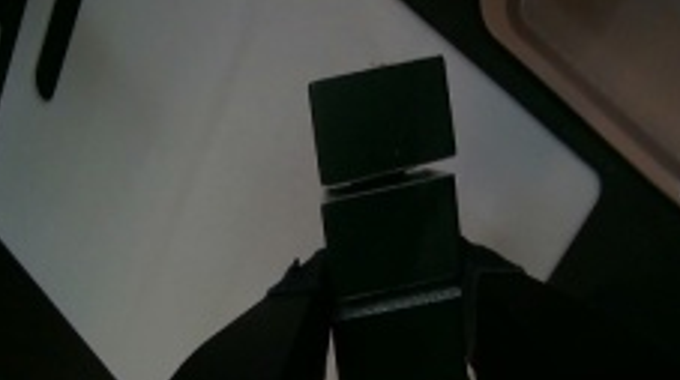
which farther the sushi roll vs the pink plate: the pink plate
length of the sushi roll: 3.4cm
